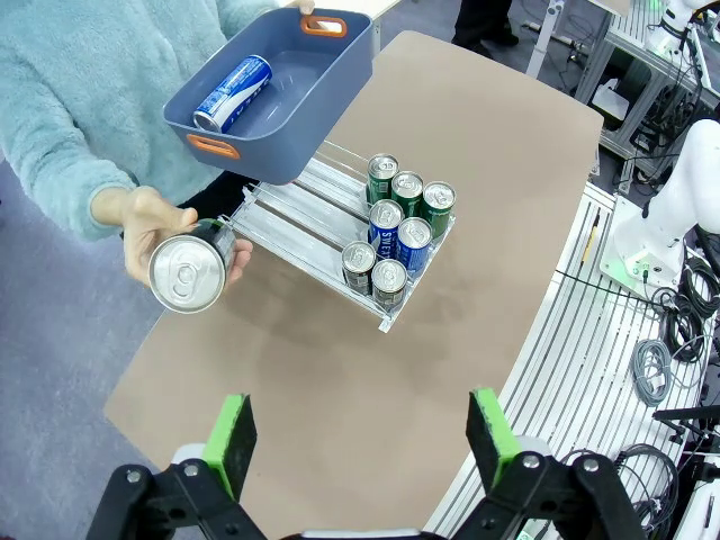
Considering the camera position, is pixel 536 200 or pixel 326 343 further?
pixel 536 200

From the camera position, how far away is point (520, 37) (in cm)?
228.9

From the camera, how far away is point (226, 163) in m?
0.504

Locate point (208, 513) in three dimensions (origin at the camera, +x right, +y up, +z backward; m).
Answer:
(-0.037, -0.058, -0.081)

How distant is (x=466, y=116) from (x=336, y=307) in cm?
52.7

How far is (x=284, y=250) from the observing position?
73.9cm

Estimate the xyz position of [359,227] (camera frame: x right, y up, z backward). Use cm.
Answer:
(-0.5, 8.5, -75.0)

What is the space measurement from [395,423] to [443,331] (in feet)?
0.581

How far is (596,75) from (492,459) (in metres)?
1.970

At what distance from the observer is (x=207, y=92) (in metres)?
0.519

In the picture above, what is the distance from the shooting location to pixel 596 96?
1.729m

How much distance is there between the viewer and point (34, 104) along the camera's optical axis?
16.48 inches

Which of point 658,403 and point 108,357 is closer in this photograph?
point 658,403

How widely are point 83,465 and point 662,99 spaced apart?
11.332ft

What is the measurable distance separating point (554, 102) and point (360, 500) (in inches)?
38.45

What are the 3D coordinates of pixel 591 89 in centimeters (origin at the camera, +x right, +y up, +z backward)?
(107.7, 86.5, -155.5)

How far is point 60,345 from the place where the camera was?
5.213 feet

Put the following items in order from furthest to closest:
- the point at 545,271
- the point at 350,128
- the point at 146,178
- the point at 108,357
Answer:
the point at 108,357 > the point at 350,128 > the point at 545,271 > the point at 146,178

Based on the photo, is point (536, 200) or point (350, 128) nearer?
point (536, 200)

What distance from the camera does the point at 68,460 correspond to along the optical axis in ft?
4.521

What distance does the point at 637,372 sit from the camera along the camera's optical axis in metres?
0.746

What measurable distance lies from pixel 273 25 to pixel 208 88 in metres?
0.164

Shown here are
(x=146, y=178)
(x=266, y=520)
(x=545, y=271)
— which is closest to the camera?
(x=266, y=520)
